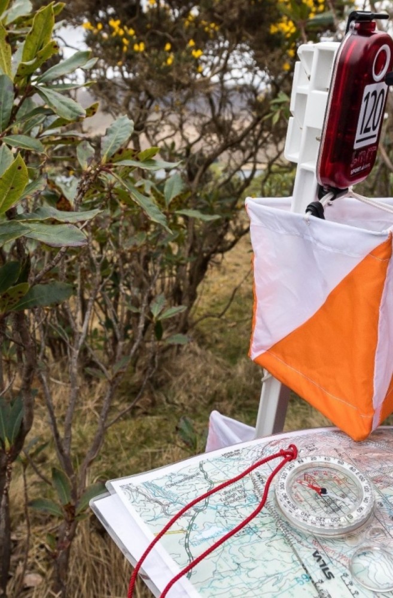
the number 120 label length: 0.064 metres
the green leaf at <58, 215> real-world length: 0.084 metres
